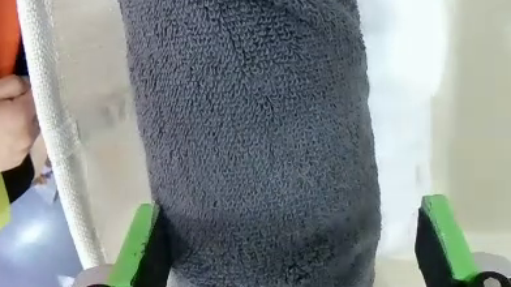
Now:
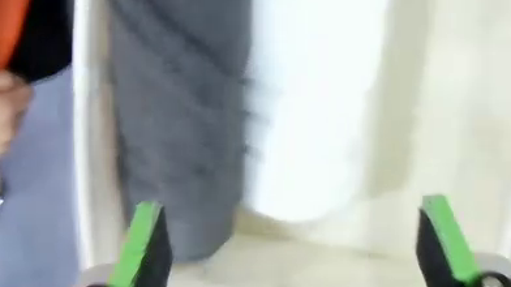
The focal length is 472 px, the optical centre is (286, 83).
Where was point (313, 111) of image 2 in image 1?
hidden
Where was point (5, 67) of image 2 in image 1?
[13, 71]
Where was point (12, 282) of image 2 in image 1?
hidden
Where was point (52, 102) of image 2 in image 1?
hidden
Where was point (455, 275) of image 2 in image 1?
on the gripper
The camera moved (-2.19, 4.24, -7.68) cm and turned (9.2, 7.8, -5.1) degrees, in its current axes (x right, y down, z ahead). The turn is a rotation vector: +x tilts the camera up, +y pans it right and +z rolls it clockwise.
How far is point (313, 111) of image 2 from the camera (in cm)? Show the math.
In image 1: hidden, so can't triangulate
Estimated depth ~ 26.0 cm
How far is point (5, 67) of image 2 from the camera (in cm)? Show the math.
In image 1: (13, 71)
Lens distortion: too large to triangulate
Estimated depth ~ 49.3 cm
